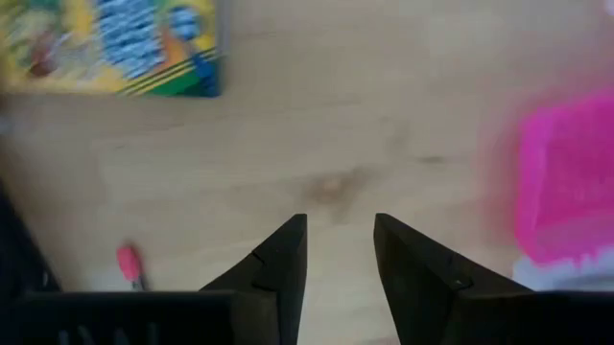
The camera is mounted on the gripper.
Is the crayon box at pixel [116, 43] left or right of the robot hand? Left
remaining gripper advance to the crayon box at pixel [116, 43]? 62 mm
